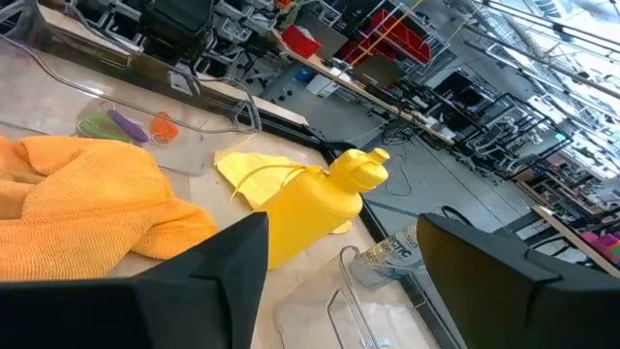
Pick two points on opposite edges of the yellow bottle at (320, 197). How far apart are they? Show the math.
Real size ≈ 6.8 cm
Edges: (302, 170), (338, 225)
Apparent size = √((338 − 302)² + (225 − 170)²) = 66 px
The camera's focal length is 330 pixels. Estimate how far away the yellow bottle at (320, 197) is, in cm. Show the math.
Distance = focal length × real size ÷ apparent size = 330 × 6.8 ÷ 66 = 34.0 cm
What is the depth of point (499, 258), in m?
0.071
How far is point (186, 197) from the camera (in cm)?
39.5
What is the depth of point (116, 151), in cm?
31.0
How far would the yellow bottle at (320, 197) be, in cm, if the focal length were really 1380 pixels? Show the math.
Distance = focal length × real size ÷ apparent size = 1380 × 6.8 ÷ 66 = 142.2 cm
